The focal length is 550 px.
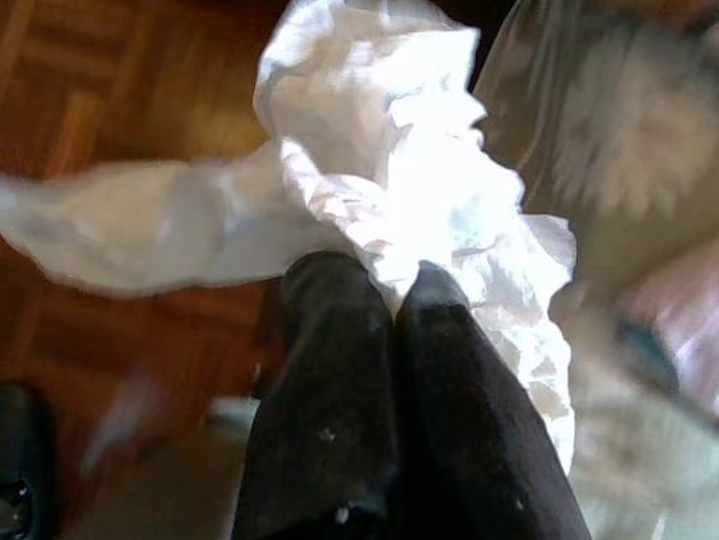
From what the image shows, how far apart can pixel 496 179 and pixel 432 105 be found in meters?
0.023

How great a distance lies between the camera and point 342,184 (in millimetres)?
89

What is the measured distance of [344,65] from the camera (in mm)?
114

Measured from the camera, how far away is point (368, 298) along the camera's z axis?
0.229 feet

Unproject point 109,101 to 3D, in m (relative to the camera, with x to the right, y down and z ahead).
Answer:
(-0.326, -0.219, 0.689)

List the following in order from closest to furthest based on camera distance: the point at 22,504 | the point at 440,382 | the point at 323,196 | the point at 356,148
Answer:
the point at 440,382 < the point at 323,196 < the point at 356,148 < the point at 22,504

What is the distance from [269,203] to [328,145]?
0.020 metres

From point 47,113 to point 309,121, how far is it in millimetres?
713

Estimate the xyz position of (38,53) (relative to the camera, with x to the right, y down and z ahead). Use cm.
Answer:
(-41.9, -28.3, 68.7)

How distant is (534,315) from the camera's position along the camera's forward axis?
0.118 meters

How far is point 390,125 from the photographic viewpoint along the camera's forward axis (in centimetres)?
10.6

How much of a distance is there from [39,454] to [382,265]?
2.419 ft

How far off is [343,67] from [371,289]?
0.062 m

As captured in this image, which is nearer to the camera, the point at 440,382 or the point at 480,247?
the point at 440,382

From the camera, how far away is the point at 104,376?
67.2 cm

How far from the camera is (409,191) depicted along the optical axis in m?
0.103

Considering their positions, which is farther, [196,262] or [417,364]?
[196,262]

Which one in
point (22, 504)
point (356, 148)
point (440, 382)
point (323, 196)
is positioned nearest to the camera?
point (440, 382)

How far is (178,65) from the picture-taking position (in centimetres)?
69.6

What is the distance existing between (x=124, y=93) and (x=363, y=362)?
0.741 metres

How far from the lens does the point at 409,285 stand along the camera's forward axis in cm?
7.4

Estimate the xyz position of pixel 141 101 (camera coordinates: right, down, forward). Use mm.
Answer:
(-284, -220, 692)

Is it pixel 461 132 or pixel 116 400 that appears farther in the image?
pixel 116 400
